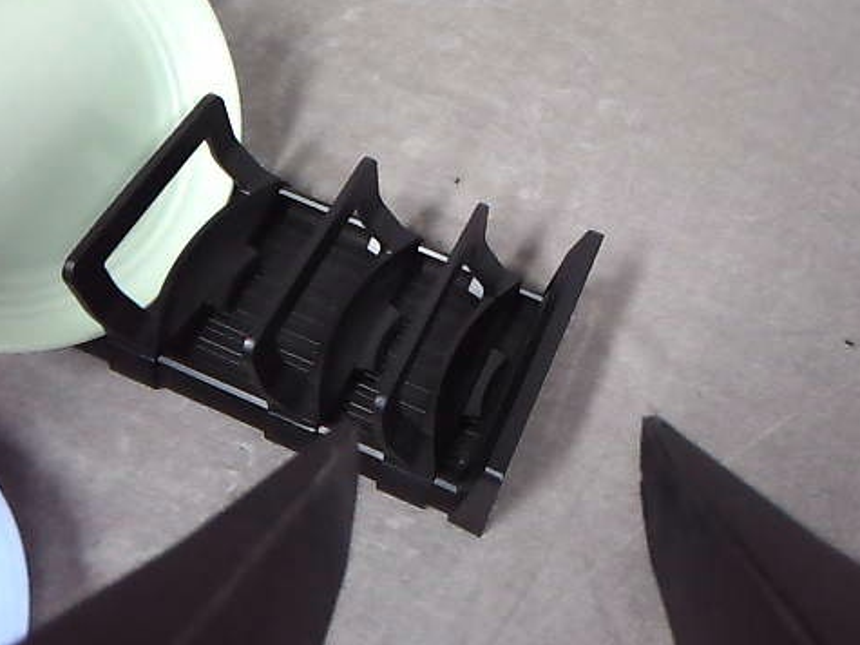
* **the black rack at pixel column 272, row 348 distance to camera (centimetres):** 32.4
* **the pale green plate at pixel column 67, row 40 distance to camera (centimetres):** 36.3
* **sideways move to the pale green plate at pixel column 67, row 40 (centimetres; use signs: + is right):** -19.0
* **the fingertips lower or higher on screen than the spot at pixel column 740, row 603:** higher
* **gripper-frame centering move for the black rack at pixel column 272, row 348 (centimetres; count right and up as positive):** -9.0, -8.1
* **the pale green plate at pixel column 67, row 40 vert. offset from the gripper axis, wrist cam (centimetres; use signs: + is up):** 2.8
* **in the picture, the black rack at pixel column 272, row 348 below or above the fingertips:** above
